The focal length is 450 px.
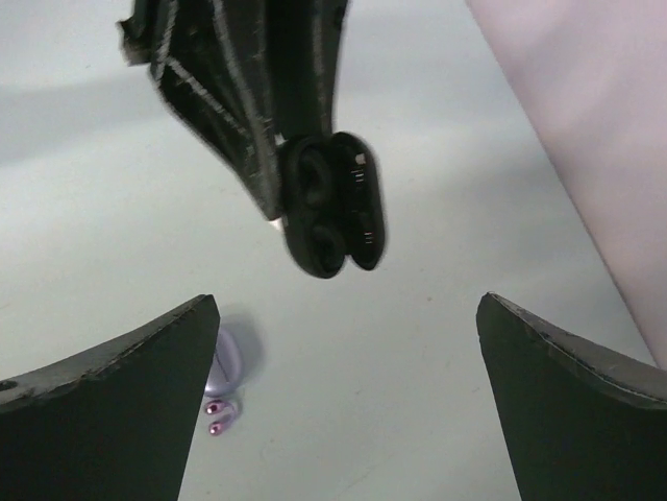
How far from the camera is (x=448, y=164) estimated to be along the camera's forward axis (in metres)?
0.553

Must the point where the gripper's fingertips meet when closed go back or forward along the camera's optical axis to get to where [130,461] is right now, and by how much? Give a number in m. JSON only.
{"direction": "back", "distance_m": 0.058}

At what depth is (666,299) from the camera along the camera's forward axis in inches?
19.39

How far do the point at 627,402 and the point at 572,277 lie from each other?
527 mm

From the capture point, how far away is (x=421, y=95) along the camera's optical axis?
58.3 centimetres

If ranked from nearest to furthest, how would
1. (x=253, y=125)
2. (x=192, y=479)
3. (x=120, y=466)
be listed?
1. (x=120, y=466)
2. (x=253, y=125)
3. (x=192, y=479)

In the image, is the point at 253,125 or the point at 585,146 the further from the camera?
the point at 585,146

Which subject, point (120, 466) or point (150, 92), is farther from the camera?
point (150, 92)

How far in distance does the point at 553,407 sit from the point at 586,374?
16 mm

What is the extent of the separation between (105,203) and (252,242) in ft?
0.481

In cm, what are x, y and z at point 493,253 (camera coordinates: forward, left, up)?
(52.2, -18.9, -0.3)

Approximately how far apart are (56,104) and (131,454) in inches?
19.23

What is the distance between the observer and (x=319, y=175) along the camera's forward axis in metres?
0.194

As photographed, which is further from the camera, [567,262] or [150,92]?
[567,262]

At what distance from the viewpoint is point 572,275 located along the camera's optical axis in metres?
0.535

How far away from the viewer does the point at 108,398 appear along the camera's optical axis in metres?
0.083

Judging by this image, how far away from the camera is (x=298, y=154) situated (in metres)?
0.191

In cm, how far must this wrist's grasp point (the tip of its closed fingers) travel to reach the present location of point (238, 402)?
29.8

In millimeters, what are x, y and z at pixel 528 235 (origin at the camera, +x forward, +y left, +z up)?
(541, -240, 19)

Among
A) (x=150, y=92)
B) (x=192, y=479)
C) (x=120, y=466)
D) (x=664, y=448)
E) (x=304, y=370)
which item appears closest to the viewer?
(x=664, y=448)

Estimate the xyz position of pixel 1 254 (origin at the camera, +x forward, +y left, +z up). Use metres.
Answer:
(0.409, 0.298, -0.003)

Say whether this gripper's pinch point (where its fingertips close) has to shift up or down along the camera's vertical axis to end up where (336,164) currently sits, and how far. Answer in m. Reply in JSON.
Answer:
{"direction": "up", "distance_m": 0.056}

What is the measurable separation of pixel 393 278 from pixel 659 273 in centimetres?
30.7

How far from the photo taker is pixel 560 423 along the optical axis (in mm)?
91

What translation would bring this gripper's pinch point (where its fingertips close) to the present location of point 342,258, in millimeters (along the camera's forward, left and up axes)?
(60, 0, 14)

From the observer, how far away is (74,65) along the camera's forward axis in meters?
0.489

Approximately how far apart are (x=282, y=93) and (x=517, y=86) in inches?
20.63
